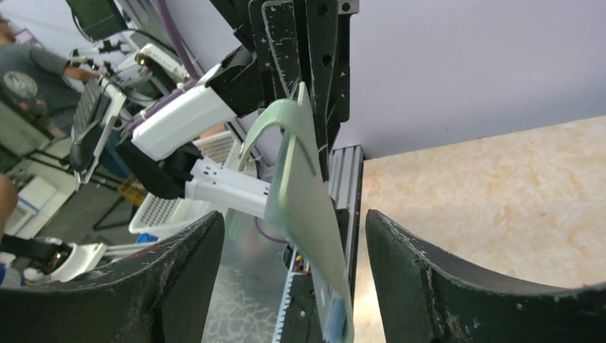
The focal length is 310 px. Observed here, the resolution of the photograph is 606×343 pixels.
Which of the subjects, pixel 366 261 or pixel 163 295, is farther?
pixel 366 261

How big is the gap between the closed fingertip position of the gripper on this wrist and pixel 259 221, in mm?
642

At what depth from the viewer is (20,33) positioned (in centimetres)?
248.8

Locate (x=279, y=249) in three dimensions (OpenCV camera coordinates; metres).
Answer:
(-0.054, 0.169, 0.688)

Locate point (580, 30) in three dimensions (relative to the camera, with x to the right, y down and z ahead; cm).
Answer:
(48.4, -25.0, 53.4)

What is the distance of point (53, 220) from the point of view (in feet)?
11.36

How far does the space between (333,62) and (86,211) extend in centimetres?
385.1

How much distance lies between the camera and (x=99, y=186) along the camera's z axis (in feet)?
11.68

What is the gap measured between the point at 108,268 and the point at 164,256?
1.4 cm

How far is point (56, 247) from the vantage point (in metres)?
0.87

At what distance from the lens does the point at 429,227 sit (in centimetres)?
57.5

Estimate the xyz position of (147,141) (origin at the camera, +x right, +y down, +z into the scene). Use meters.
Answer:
(-0.223, -0.047, 0.441)

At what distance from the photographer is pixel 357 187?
28.34 inches

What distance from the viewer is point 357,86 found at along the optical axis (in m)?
0.70

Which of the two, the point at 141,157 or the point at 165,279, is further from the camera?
the point at 141,157

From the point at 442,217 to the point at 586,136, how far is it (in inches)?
11.96

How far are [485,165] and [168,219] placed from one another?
827 millimetres

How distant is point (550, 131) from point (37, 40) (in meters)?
3.88

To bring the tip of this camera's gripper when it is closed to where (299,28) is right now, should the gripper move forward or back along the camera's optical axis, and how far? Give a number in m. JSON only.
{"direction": "forward", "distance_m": 0.060}

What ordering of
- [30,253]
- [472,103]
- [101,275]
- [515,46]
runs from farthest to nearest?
[30,253] → [472,103] → [515,46] → [101,275]

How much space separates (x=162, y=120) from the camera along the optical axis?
0.41 metres

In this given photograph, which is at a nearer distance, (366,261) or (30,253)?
(366,261)

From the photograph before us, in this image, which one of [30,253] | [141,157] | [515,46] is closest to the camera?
[141,157]

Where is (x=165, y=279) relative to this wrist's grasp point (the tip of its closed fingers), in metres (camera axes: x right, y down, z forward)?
(-0.033, 0.008, -0.067)

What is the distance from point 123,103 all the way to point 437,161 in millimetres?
649

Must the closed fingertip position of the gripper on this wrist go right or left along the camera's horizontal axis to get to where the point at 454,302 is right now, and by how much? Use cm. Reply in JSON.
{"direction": "right", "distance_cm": 3.5}

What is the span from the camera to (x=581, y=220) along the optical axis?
47.3 cm
